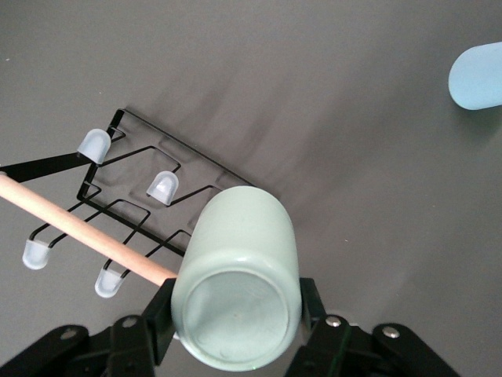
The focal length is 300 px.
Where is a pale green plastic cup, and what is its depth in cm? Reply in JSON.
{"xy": [236, 302], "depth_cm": 12.5}
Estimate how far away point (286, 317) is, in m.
0.125
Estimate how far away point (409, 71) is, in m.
0.374
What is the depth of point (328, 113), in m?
0.381
